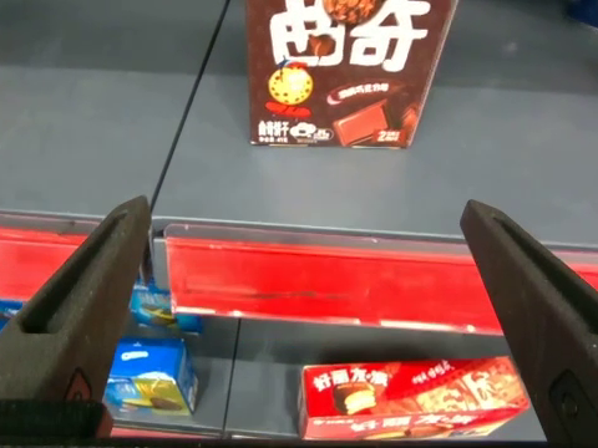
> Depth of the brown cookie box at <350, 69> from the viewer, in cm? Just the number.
19.4
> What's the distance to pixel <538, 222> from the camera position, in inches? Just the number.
8.1
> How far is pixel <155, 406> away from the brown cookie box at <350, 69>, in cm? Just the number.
46.2
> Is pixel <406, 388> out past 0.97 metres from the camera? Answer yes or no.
no
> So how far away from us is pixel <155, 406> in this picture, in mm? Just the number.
488
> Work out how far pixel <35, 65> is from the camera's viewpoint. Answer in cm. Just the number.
27.6
